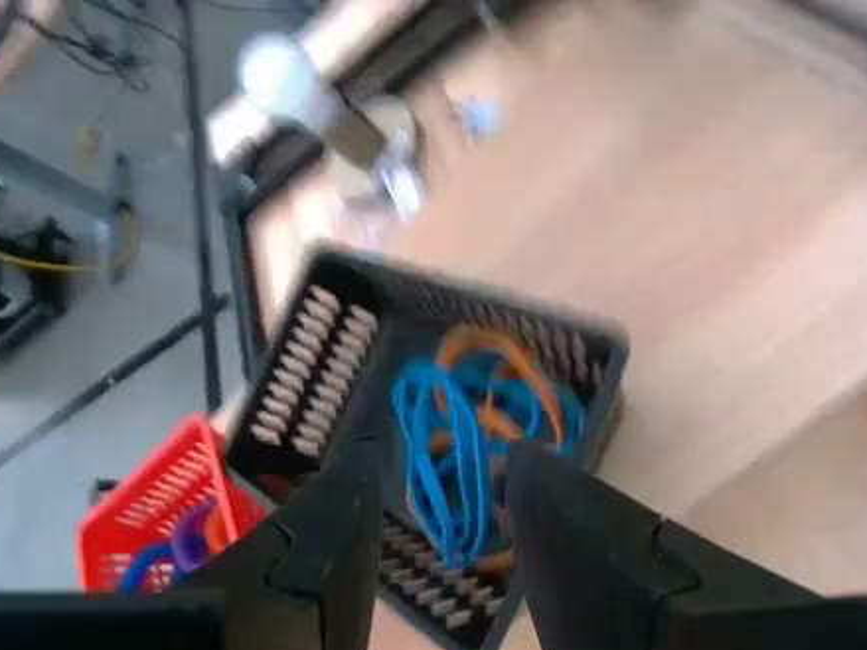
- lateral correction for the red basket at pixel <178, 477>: left
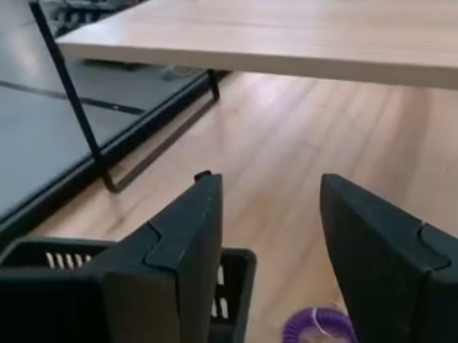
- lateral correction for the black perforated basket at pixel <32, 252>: left
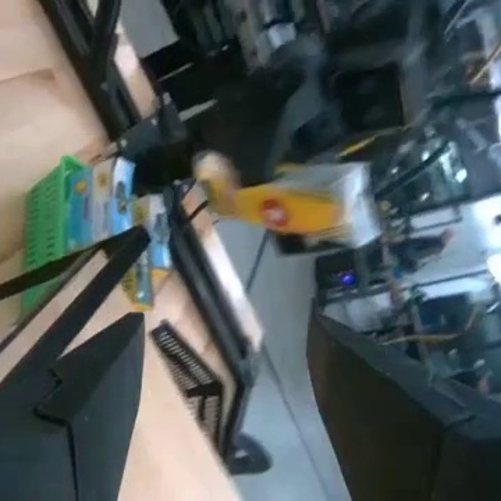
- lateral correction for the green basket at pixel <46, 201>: left
